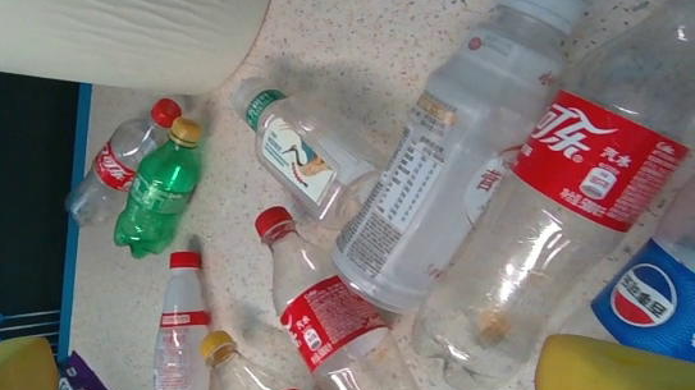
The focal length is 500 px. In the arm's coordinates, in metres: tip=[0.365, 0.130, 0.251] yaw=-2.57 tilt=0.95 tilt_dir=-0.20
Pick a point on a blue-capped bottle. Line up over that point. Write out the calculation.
Blue-capped bottle: pixel (641, 311)
Where the gripper would land: (593, 291)
Gap right in the picture ≈ 0.021 m
Gap up in the picture ≈ -0.005 m
Picture right, in the arm's axes = (cos(yaw), sin(yaw)) = (cos(-2.57), sin(-2.57)) = (-0.841, -0.541)
Picture up, in the arm's axes = (-sin(yaw), cos(yaw)) = (0.541, -0.841)
Move = gap right × picture right + gap up × picture up = 0.021 × (-0.841, -0.541) + (-0.005) × (0.541, -0.841) = (-0.020, -0.007) m
Goal = tip + move = (0.365, 0.130) + (-0.020, -0.007) = (0.345, 0.123) m
Distance to move = √((-0.020)² + (-0.007)²) = 0.021 m
Lined up before moving (within 0.02 m)? 0.021 ≥ 0.02, so no
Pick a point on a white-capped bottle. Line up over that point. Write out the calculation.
White-capped bottle: pixel (480, 106)
Where the gripper would land: (593, 291)
Gap right in the picture ≈ -0.038 m
Gap up in the picture ≈ 0.092 m
Picture right, in the arm's axes = (cos(yaw), sin(yaw)) = (cos(-2.57), sin(-2.57)) = (-0.841, -0.541)
Picture up, in the arm's axes = (-sin(yaw), cos(yaw)) = (0.541, -0.841)
Move = gap right × picture right + gap up × picture up = -0.038 × (-0.841, -0.541) + 0.092 × (0.541, -0.841) = (0.082, -0.057) m
Goal = tip + move = (0.365, 0.130) + (0.082, -0.057) = (0.447, 0.073) m
Distance to move = √(0.082² + (-0.057)²) = 0.100 m
Lined up before moving (within 0.02 m)? 0.100 ≥ 0.02, so no
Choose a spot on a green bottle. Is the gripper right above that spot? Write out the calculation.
Green bottle: pixel (167, 177)
Where the gripper would land: (593, 291)
Gap right in the picture ≈ -0.377 m
Gap up in the picture ≈ 0.094 m
Picture right, in the arm's axes = (cos(yaw), sin(yaw)) = (cos(-2.57), sin(-2.57)) = (-0.841, -0.541)
Picture up, in the arm's axes = (-sin(yaw), cos(yaw)) = (0.541, -0.841)
Move = gap right × picture right + gap up × picture up = -0.377 × (-0.841, -0.541) + 0.094 × (0.541, -0.841) = (0.368, 0.125) m
Goal = tip + move = (0.365, 0.130) + (0.368, 0.125) = (0.733, 0.255) m
Distance to move = √(0.368² + 0.125²) = 0.389 m
Lined up (within 0.02 m)? 0.389 ≥ 0.02, so no
